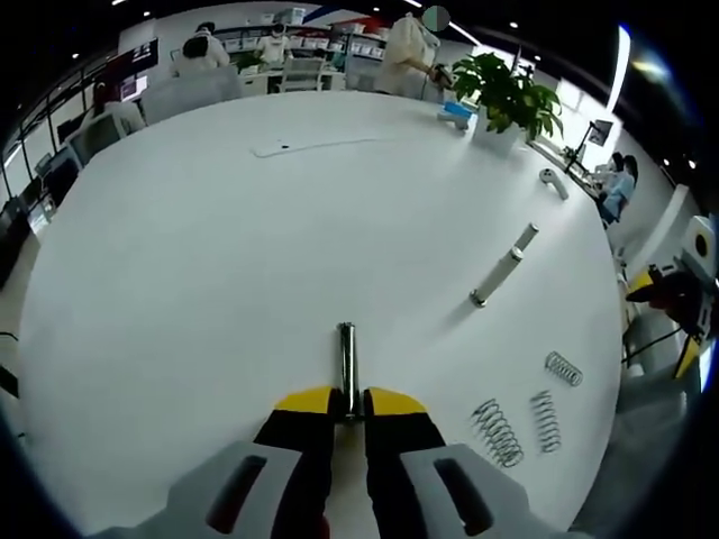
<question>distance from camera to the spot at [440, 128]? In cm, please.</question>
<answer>Roughly 57.8 centimeters.</answer>
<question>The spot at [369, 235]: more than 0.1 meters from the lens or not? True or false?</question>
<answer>True.</answer>
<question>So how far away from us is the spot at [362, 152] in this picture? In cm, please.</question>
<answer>Roughly 32.8 centimeters.</answer>
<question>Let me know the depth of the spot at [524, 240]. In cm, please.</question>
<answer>Roughly 18.4 centimeters.</answer>
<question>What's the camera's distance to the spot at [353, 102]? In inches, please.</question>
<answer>Roughly 24.2 inches.</answer>
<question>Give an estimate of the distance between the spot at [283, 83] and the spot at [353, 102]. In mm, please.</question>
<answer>Roughly 2226 millimeters.</answer>
